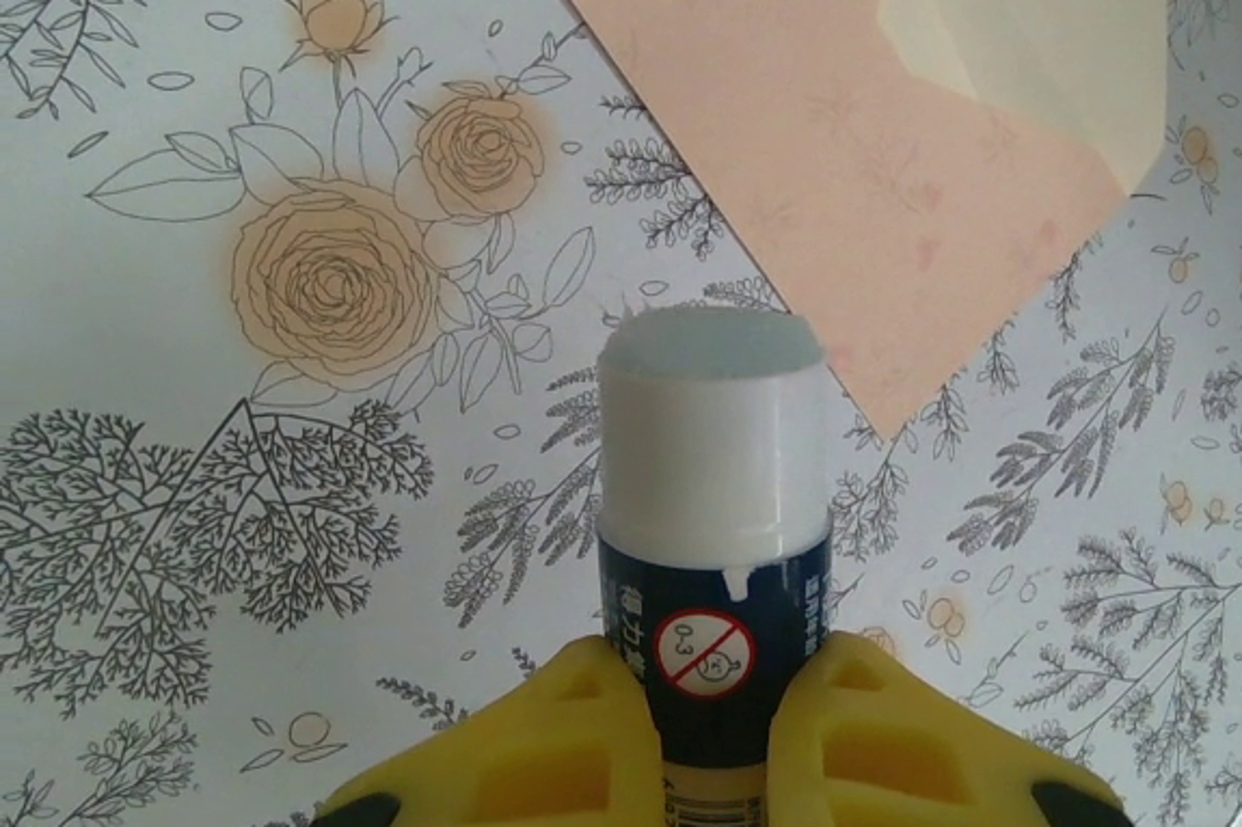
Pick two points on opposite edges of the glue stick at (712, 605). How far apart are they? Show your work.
Actual size: about 2.2 cm
Opposite edges: (603, 605), (824, 605)
Apparent size = 824 - 603 = 221 px
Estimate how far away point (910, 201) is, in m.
0.226
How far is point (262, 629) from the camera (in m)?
0.166
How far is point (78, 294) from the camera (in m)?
0.154
